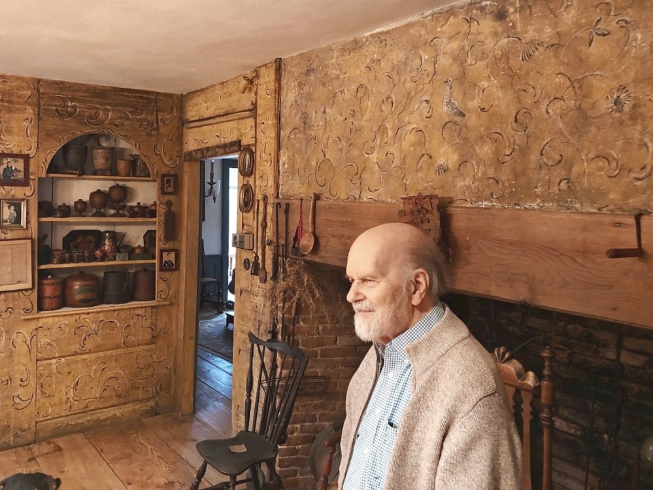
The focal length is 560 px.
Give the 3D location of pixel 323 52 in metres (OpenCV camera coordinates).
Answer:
(-0.02, -0.95, 2.76)

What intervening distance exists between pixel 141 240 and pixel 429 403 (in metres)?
3.60

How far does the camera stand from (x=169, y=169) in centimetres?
423

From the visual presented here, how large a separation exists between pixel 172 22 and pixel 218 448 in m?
1.93

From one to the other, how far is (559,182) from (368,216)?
85cm

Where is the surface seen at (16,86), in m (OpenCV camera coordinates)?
(-2.00, -1.02, 3.61)

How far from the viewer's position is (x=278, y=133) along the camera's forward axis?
3111 mm

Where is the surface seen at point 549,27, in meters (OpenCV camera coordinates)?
(0.68, -0.67, 1.72)

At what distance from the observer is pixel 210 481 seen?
3.32 meters

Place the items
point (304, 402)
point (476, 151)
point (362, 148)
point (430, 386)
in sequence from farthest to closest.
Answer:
point (304, 402)
point (362, 148)
point (476, 151)
point (430, 386)

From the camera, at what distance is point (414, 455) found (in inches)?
50.3

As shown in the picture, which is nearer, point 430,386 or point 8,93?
point 430,386

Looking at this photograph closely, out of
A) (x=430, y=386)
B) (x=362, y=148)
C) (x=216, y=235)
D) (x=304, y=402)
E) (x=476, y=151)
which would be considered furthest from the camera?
(x=216, y=235)

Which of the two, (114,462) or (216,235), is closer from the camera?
(114,462)

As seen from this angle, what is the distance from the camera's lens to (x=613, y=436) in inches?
92.0

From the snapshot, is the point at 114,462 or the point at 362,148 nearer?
the point at 362,148

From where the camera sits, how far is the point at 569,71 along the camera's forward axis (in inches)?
65.5

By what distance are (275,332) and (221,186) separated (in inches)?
203

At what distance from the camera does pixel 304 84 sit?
2.89m

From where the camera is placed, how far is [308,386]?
3.13 metres

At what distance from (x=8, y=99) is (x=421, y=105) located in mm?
2817

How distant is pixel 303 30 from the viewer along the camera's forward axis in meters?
2.51

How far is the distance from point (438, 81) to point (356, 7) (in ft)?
1.44
